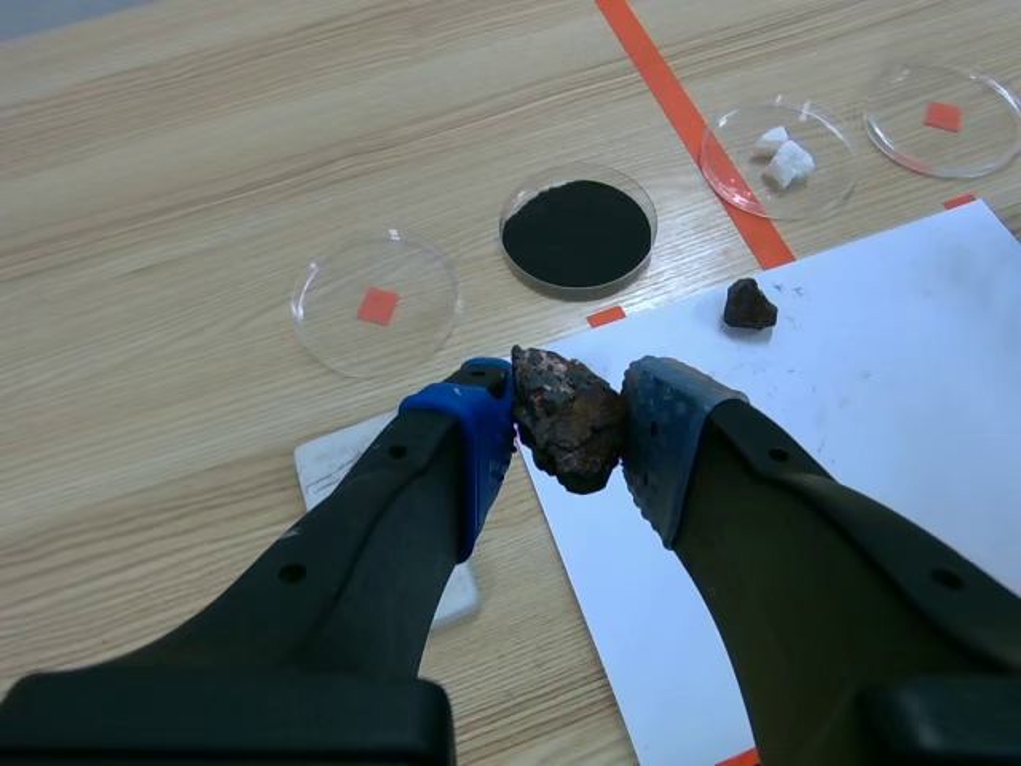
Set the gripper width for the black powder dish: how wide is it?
8.7 cm.
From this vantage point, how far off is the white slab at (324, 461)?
30.1 cm.
